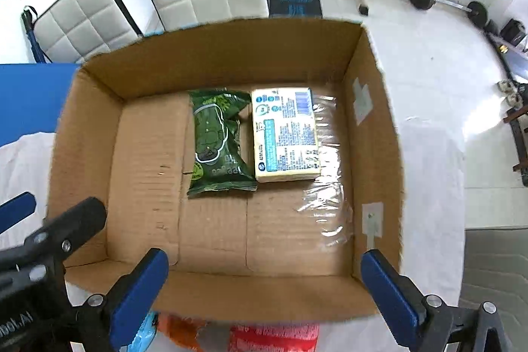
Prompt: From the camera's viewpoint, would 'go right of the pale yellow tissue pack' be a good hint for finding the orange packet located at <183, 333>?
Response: No

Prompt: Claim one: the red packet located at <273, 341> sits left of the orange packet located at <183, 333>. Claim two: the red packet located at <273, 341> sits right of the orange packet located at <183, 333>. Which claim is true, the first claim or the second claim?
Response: The second claim

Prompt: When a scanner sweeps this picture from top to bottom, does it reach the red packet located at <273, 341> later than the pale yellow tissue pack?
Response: Yes

